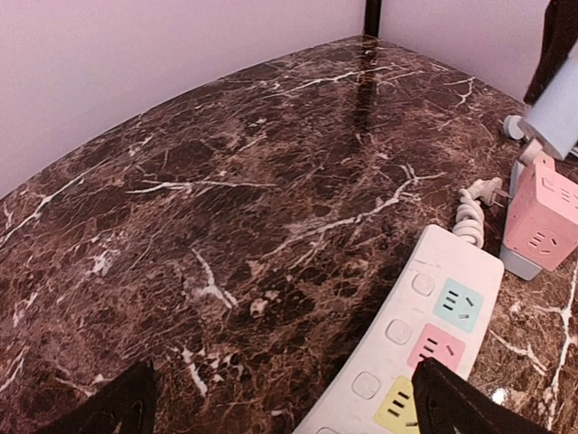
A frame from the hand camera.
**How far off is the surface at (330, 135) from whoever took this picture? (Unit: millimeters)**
The camera is 371 millimeters from the surface at (330, 135).

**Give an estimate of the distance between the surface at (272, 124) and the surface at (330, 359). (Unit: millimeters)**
Just about 295 millimeters.

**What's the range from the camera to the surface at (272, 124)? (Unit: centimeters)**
Depth: 39.2 centimeters.

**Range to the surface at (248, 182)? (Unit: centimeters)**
Estimated at 32.3 centimeters.

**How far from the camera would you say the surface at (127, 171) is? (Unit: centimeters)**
Depth: 34.7 centimeters.

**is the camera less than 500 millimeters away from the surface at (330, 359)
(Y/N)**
Y

